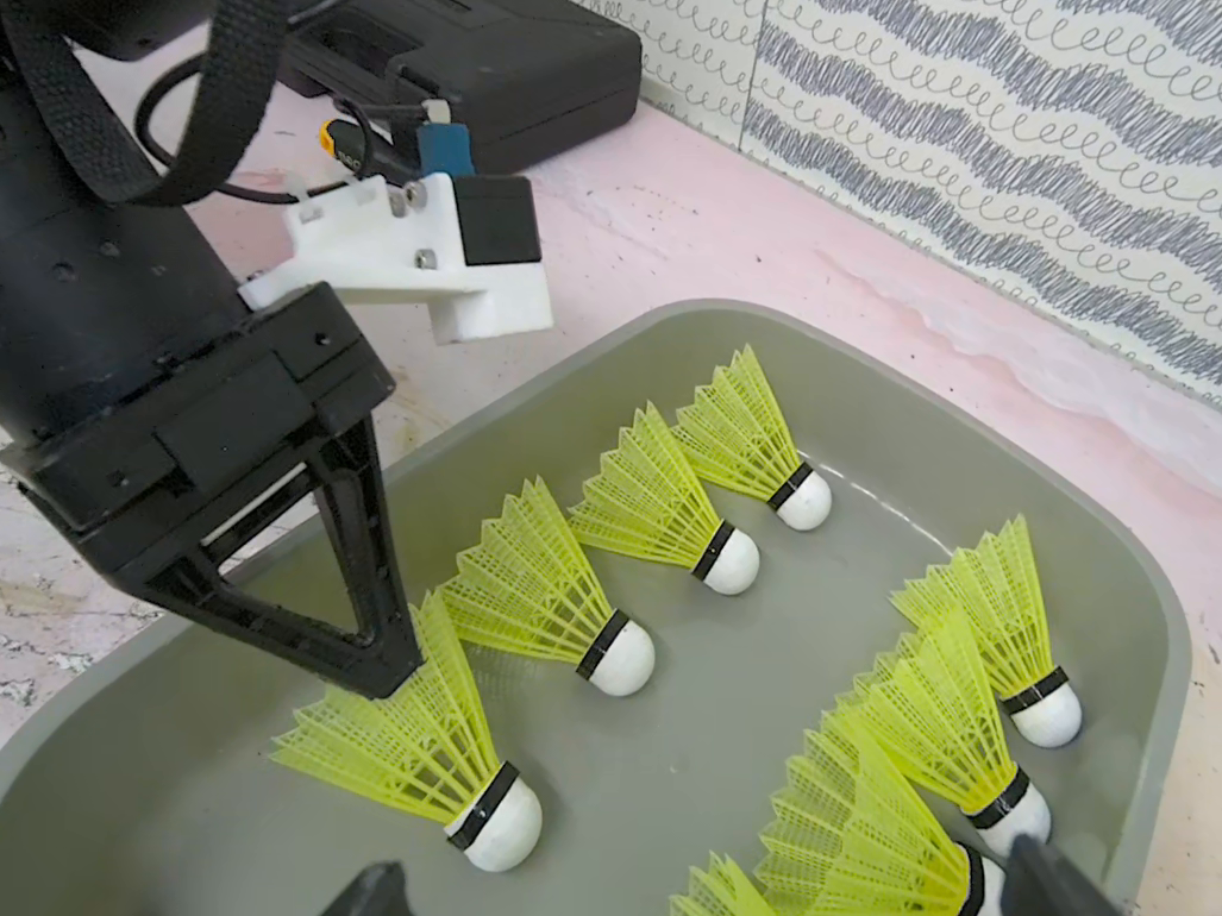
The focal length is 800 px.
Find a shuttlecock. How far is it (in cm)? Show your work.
Location: (527, 600)
Opposite edges: (494, 647), (596, 577)
Apparent span = √((596 - 494)² + (647 - 577)²) = 124 px
Real span ≈ 4.2 cm
Depth = focal length · real span / apparent span = 800 · 4.2 / 124 = 27.1 cm
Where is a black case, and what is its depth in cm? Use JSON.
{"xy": [456, 30], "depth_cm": 54.3}
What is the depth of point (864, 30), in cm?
56.4
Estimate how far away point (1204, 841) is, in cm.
30.8
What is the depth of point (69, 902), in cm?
21.5
